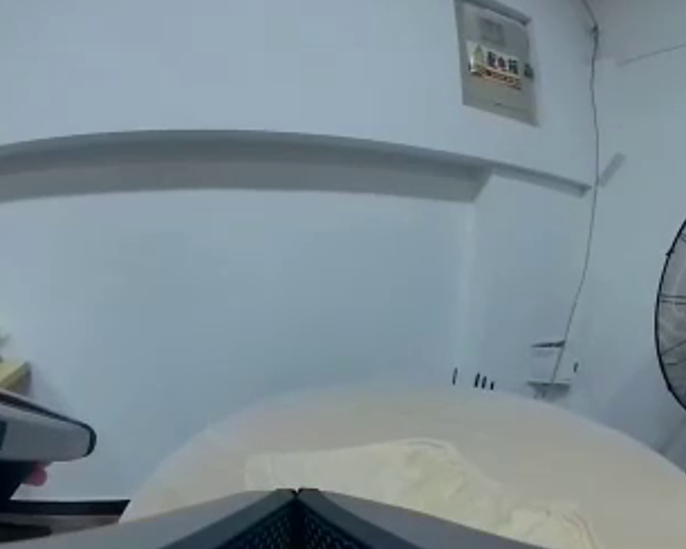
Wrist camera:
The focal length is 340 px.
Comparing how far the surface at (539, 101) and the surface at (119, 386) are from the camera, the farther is the surface at (539, 101).
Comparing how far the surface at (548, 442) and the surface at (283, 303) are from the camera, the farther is the surface at (283, 303).
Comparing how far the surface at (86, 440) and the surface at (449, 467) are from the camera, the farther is the surface at (449, 467).
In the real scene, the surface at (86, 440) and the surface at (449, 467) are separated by 541 millimetres, point to point.
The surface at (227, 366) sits 1147 millimetres from the camera.
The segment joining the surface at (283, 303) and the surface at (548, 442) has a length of 914 millimetres.
